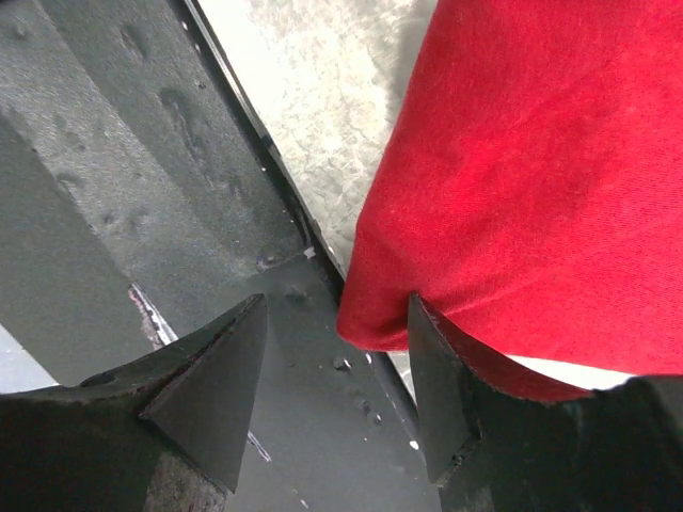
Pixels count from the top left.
Question: Is the spot at [160, 160] more than 30 centimeters from where the picture was taken? Yes or no?
Answer: No.

Question: how far away is pixel [522, 184] from the camera in this shot
Use centimeters.
Answer: Approximately 13.2 centimeters.

Question: distance from camera to pixel [626, 262] (centimeters)?
Answer: Approximately 14.3 centimeters.

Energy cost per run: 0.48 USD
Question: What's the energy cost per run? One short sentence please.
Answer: The energy cost per run is 0.48 USD.

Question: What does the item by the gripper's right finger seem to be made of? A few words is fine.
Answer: Soft woven or knit fabric

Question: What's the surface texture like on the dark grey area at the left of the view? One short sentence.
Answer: It's a mostly smooth dark surface with scattered dents or bumps and some scuffed, worn patches.

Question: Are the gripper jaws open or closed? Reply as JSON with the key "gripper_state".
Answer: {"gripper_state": "open"}

